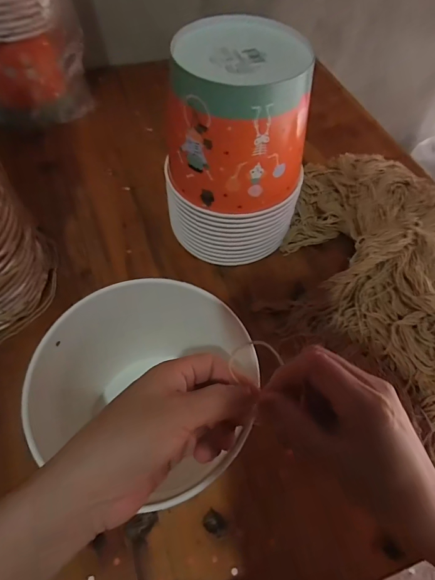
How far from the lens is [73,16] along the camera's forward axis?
53.6 centimetres

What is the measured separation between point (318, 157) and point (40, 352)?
0.513m

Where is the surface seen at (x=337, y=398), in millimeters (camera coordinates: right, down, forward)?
(70, 64, 216)

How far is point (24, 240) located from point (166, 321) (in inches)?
6.86

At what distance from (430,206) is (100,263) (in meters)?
0.409

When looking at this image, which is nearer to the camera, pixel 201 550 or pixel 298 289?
pixel 201 550

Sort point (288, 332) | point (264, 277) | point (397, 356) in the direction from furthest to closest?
point (264, 277)
point (288, 332)
point (397, 356)

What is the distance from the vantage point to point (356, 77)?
0.957 metres

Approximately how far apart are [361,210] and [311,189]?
0.304ft

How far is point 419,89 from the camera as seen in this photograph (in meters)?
1.031

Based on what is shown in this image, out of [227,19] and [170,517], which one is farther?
[227,19]

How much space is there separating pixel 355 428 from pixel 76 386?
0.737ft

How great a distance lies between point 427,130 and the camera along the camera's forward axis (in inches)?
45.57

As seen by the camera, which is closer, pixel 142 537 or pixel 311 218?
pixel 142 537

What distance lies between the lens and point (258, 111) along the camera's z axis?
32.0 cm

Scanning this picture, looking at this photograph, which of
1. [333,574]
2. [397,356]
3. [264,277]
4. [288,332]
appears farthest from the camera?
[264,277]

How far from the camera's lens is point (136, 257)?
0.483m

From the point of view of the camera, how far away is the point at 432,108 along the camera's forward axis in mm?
1097

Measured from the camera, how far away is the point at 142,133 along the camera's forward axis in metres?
0.603

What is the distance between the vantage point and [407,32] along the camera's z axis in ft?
2.937

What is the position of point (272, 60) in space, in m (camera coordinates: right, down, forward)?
(0.051, -0.212, 0.342)

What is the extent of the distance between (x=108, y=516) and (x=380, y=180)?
0.451m

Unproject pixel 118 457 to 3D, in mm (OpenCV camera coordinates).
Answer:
(-49, 83, 184)
